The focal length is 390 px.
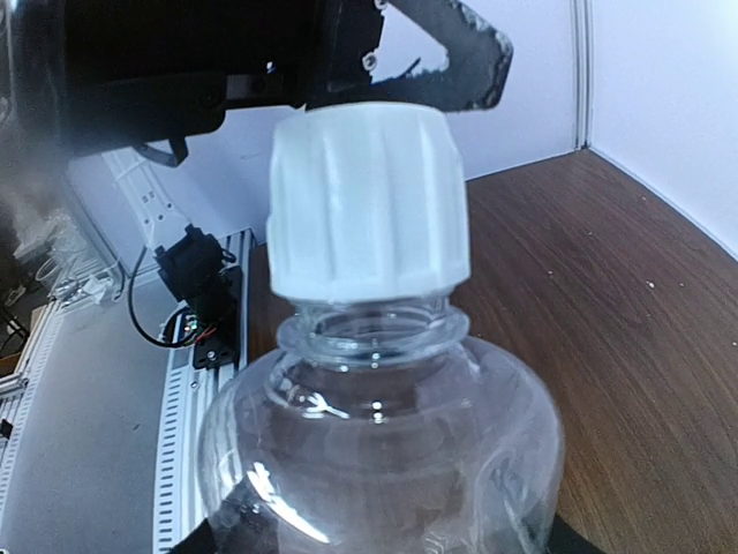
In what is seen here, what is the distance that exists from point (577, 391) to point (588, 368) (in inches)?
1.25

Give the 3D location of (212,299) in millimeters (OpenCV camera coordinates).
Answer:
(-223, 34, 509)

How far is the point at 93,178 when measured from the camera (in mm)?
564

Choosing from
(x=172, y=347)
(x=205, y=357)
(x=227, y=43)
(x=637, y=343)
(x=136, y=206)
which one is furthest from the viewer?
(x=172, y=347)

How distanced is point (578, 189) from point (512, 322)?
0.322 m

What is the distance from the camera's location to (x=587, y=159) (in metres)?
0.672

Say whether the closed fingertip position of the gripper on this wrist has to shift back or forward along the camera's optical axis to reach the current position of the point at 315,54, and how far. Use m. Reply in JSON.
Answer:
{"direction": "forward", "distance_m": 0.020}

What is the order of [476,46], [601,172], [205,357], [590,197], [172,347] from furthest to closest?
[601,172], [590,197], [172,347], [205,357], [476,46]

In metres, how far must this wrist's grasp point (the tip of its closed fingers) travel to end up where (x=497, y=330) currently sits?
0.369

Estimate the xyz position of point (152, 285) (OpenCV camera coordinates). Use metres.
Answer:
(-0.414, 0.020, 0.651)

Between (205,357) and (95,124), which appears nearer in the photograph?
(95,124)

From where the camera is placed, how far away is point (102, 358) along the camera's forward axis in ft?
1.743

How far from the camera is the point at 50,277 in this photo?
710 mm

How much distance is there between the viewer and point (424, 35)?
0.561 meters

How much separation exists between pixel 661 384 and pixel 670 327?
0.085 m

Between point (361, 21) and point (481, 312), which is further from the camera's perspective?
point (481, 312)

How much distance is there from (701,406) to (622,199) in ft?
1.266

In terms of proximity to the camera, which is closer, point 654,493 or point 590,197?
point 654,493

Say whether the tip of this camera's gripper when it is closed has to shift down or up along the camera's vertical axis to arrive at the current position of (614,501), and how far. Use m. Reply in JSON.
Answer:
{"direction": "down", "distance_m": 0.145}

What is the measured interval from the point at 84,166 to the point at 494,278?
2.303 feet

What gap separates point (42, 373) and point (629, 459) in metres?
0.897

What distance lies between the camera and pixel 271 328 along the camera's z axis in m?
0.511

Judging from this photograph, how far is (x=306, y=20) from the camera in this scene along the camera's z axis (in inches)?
4.29

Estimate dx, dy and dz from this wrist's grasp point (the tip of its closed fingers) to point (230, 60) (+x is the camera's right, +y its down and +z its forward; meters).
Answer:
(-0.045, -0.119, 0.008)

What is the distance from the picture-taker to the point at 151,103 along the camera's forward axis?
0.085 metres

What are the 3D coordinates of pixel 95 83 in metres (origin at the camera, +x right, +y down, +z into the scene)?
(-0.073, -0.050, 0.075)

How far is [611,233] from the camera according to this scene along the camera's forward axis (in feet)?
1.662
